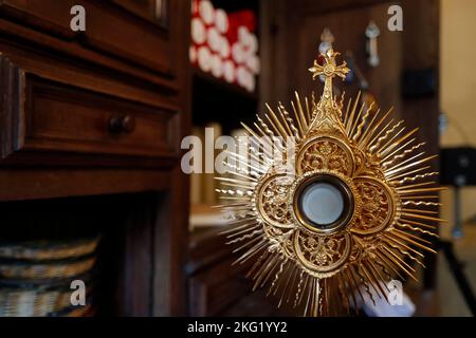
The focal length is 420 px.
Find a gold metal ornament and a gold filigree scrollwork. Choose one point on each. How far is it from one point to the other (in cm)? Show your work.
Gold metal ornament: at (337, 173), depth ≈ 59.1 cm
Gold filigree scrollwork: at (325, 156), depth ≈ 60.4 cm
Gap in the image plane ≈ 2.8 cm
Depth gap = 60.4 - 59.1 = 1.3 cm
Straight-line distance = √(gap in the image plane² + depth gap²) = √(2.8² + 1.3²) = 3.1 cm
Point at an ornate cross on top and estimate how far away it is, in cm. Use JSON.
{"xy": [328, 72], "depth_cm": 61.5}
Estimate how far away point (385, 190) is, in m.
0.604
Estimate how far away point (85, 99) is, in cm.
82.4
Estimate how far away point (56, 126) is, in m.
0.764
